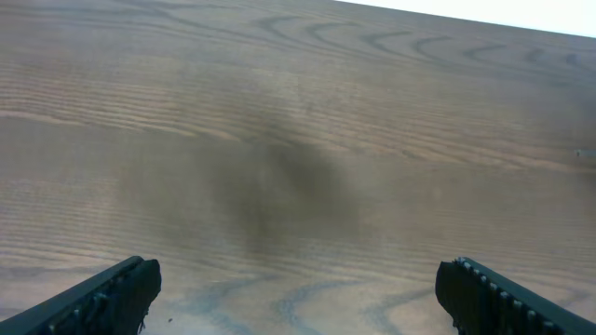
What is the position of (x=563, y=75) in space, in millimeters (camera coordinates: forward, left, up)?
(581, -512, 179)

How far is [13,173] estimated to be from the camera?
14.84 inches

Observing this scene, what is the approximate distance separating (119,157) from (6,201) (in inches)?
5.16

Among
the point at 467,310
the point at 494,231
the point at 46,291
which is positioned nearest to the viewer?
the point at 467,310

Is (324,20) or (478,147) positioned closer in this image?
(478,147)

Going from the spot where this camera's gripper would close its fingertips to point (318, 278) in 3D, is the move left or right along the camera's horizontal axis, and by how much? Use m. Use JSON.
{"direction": "right", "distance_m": 0.024}

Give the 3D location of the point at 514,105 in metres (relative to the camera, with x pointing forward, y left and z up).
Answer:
(0.530, -0.379, 0.111)

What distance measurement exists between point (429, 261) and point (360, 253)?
92mm

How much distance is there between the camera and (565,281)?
39.9 cm

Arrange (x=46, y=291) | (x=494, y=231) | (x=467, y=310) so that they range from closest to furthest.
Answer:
(x=467, y=310) < (x=46, y=291) < (x=494, y=231)

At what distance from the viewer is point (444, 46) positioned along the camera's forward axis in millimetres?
574

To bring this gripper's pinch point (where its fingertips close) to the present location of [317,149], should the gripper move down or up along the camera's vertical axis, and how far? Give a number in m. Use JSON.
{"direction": "up", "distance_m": 0.061}

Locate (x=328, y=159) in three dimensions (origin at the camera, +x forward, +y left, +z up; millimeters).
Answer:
(438, -40, 12)

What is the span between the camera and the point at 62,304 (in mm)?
62

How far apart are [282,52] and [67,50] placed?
34.0cm

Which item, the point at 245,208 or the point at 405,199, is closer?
the point at 245,208

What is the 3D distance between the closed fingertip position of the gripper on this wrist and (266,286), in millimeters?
282

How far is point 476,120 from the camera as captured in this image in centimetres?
50.4

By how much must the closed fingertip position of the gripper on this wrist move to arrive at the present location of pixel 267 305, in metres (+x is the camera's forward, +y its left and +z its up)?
(0.250, 0.036, -0.124)

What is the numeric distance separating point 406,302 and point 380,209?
0.390 ft

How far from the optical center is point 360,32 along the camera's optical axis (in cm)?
56.3

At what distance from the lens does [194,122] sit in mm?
439

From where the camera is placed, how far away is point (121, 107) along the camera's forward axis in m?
0.436

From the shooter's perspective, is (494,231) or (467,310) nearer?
(467,310)

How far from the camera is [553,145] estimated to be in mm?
502

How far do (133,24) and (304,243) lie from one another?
46.4 cm

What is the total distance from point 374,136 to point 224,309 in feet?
1.032
